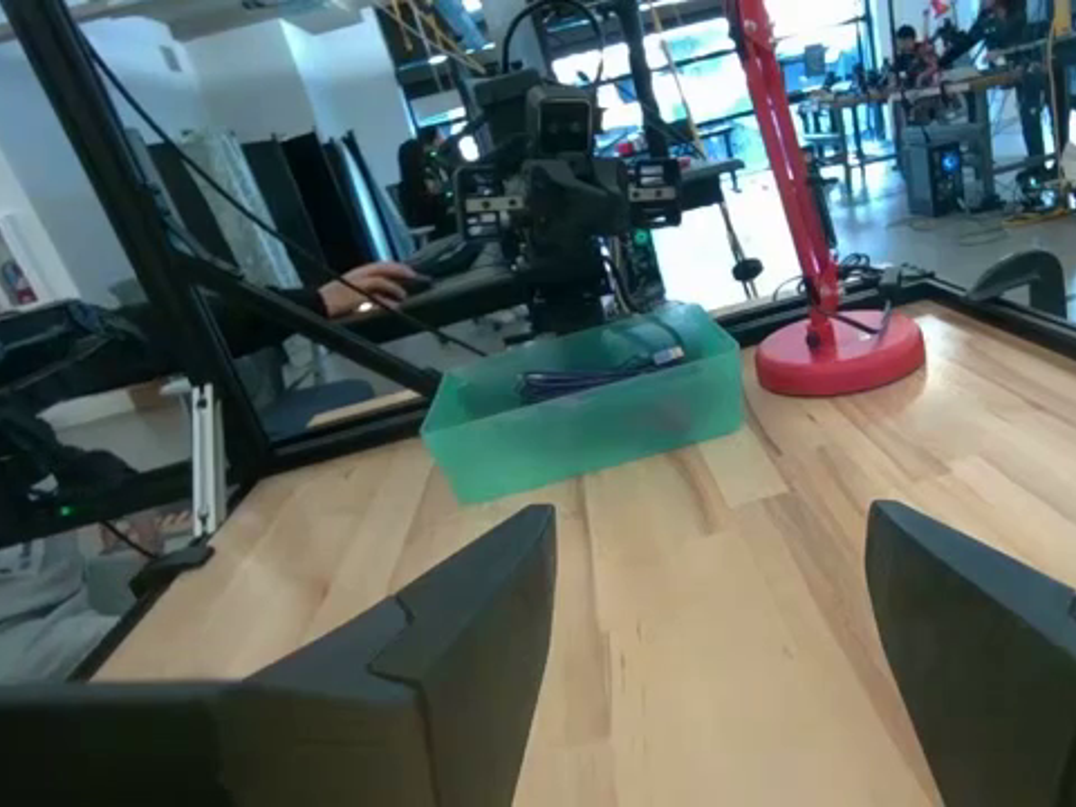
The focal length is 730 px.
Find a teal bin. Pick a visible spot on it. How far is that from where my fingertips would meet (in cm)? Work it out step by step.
Where the fingertips would meet: at (720, 533), depth ≈ 10.9 cm
Teal bin: at (507, 444), depth ≈ 55.6 cm
Ahead = object depth − fingertip depth = 55.6 − 10.9 = 44.7 cm
Right of the fingertips ≈ -11.8 cm
Down from the fingertips ≈ 0.8 cm
Total distance = √(ahead² + right² + down²) = √(44.7² + (-11.8)² + 0.8²) = 46.2 cm
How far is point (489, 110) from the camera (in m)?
0.597
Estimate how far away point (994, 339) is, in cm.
63.5
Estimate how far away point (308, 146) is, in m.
4.619
